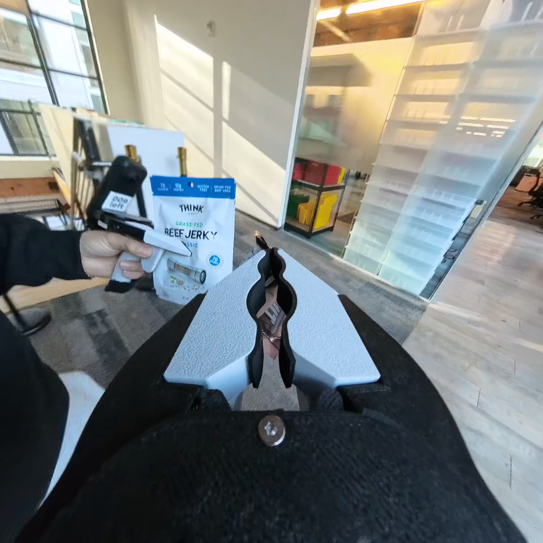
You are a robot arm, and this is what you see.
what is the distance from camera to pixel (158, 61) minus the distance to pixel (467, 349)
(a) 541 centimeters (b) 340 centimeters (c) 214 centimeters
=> c
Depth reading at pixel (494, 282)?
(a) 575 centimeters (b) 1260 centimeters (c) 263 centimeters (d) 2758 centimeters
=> c
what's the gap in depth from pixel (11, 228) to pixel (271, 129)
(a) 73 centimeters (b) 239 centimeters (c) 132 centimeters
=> b
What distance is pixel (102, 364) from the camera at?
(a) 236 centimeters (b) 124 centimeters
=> b
